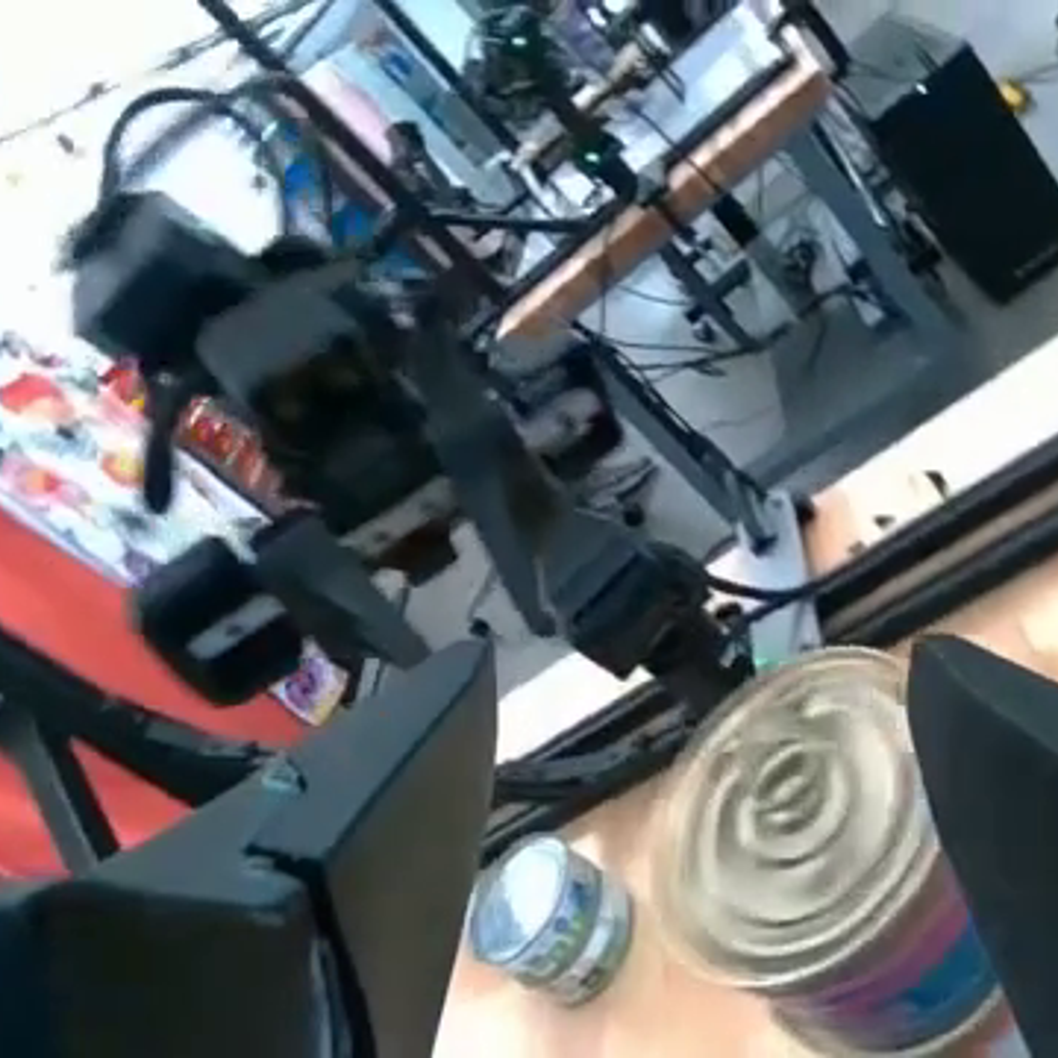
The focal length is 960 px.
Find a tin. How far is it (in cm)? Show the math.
Location: (551, 912)
Endpoints: (512, 976), (593, 864)
Apparent size = sqrt((593 - 512)^2 + (976 - 864)^2) = 138 px
Real size: about 8.0 cm
Depth = focal length * real size / apparent size = 960 * 8.0 / 138 = 55.7 cm
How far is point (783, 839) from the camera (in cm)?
21.9
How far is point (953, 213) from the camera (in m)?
1.98
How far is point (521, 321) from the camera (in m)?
1.82
